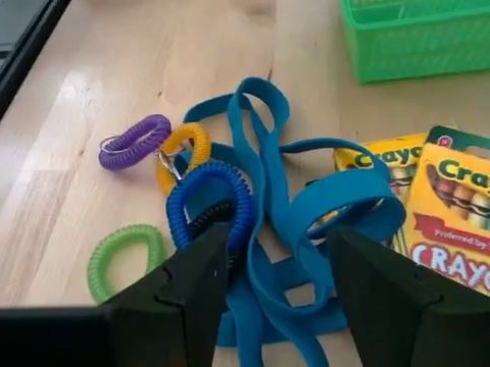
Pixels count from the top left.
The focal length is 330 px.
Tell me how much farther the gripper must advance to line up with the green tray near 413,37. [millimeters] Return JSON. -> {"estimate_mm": 125}
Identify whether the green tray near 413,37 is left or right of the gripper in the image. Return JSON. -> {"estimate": "right"}
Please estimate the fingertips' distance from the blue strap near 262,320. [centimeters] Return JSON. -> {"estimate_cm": 7.3}
